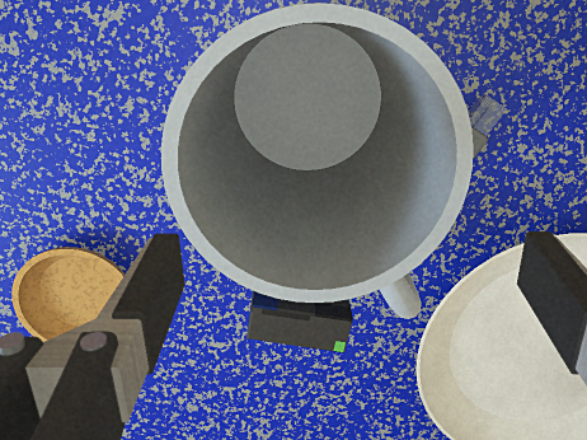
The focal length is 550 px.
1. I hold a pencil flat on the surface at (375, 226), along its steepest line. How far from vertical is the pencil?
3 degrees
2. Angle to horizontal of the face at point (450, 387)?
25 degrees
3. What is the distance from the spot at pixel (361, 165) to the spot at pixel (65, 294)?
16.9 centimetres
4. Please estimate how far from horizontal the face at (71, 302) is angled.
0 degrees
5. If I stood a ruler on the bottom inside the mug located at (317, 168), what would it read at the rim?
10.1 centimetres
